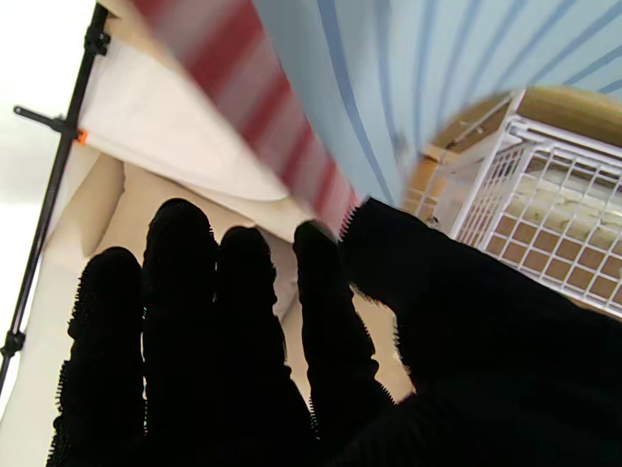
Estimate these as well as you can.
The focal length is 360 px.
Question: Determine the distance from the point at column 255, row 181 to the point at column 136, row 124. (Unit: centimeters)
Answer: 22.1 cm

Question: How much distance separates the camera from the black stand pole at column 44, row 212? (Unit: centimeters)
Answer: 61.3 cm

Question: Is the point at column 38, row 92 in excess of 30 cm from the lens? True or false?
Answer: true

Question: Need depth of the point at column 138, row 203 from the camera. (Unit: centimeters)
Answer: 59.5 cm

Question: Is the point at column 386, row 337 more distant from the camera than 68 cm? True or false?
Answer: false

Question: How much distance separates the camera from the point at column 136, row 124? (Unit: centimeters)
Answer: 57.4 cm

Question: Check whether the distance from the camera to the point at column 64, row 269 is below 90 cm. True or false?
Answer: true

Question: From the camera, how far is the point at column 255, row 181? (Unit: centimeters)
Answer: 55.9 cm

